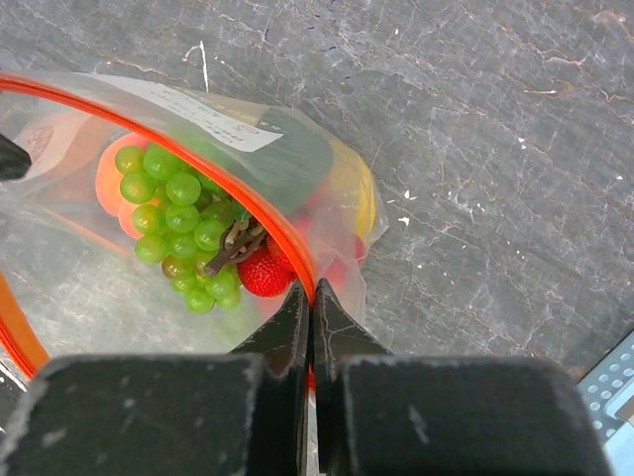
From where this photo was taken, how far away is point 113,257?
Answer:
approximately 0.349 m
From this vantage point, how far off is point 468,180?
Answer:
approximately 0.375 m
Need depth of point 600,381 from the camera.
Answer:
approximately 0.358 m
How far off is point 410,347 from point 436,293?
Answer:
approximately 0.058 m
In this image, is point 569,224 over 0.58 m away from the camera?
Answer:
no
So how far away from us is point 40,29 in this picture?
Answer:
approximately 0.348 m
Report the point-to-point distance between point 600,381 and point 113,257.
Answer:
approximately 0.465 m
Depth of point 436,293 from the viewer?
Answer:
approximately 0.371 m
